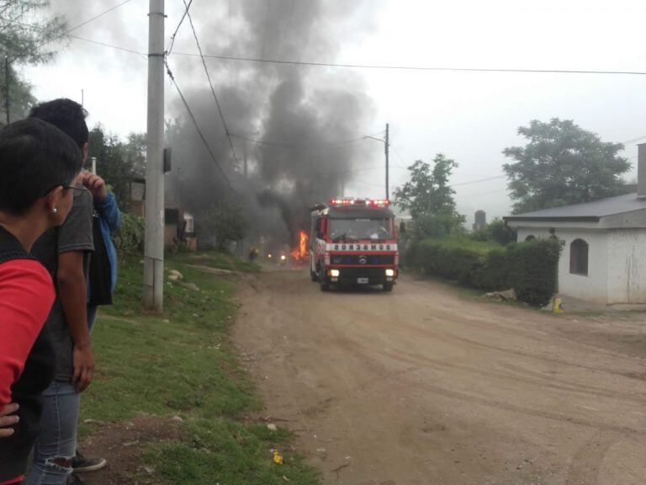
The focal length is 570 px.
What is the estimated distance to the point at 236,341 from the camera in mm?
9297

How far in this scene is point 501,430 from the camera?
5184 millimetres

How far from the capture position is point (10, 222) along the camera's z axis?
145cm

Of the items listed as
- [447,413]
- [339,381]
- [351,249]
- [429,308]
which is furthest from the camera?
[351,249]

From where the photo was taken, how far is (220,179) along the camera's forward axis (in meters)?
29.0

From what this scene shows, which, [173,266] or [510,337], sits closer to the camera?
[510,337]

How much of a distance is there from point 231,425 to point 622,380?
17.0 feet

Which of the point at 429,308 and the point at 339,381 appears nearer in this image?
the point at 339,381

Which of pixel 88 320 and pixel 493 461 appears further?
pixel 493 461

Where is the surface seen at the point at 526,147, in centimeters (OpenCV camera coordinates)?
(1122, -521, 3141)

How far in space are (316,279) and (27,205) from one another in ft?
59.5

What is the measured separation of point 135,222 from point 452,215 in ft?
56.0

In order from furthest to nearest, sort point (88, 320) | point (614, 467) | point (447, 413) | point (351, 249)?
point (351, 249)
point (447, 413)
point (614, 467)
point (88, 320)

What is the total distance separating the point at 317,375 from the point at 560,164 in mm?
26405

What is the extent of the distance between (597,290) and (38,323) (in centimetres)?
1815

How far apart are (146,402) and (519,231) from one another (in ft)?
66.3

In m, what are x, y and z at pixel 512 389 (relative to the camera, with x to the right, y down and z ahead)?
(2.20, 1.70, 6.61)

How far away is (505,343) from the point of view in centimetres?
938

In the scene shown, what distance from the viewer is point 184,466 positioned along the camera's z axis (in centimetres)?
351

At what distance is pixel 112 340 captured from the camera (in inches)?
272

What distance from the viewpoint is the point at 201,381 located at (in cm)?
603

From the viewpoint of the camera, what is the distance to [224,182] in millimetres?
29031

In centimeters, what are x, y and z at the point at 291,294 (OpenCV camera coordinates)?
(-89, 146, 1614)
